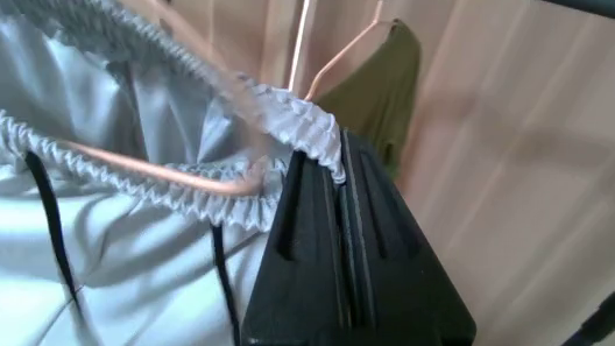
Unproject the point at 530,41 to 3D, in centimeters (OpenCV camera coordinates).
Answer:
(34.5, -20.4, 58.2)

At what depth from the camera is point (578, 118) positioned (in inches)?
24.89

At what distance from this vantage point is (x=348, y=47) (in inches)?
26.12

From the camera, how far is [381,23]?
61.3 centimetres

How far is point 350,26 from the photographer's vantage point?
0.653m

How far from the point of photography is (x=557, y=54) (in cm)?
58.1

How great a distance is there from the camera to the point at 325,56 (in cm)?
70.9

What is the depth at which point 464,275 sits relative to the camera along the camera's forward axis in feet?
3.165

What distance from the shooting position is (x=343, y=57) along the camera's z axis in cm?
68.9

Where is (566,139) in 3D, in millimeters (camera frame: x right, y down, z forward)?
(450, -59, 661)

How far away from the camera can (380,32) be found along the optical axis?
0.641 meters
